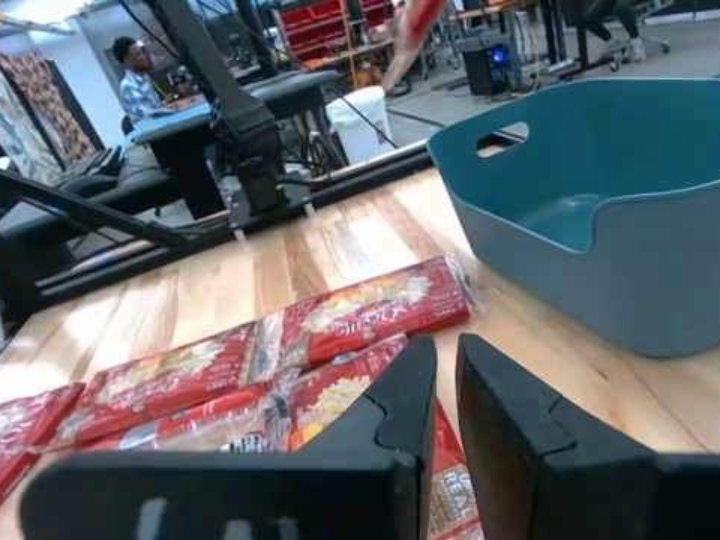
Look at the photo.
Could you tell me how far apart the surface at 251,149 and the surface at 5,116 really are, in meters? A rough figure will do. 4.0
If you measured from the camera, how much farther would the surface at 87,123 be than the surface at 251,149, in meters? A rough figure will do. 4.1
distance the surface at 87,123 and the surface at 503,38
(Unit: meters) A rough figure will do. 3.9
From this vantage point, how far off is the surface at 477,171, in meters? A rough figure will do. 0.5
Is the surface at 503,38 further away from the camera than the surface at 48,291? Yes
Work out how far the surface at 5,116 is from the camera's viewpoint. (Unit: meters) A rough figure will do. 3.8
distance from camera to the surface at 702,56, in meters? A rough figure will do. 3.5
